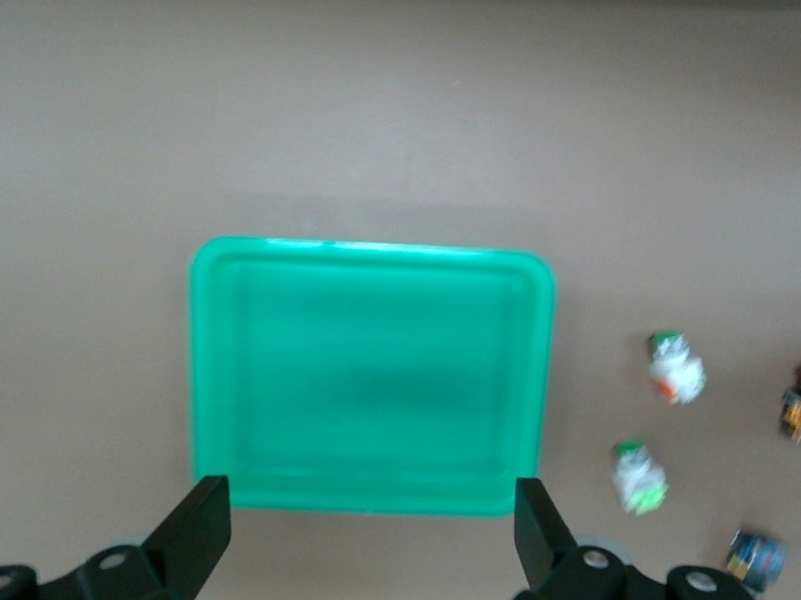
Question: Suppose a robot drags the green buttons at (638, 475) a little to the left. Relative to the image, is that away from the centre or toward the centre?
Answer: toward the centre

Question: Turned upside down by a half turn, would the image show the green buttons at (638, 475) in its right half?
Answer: no

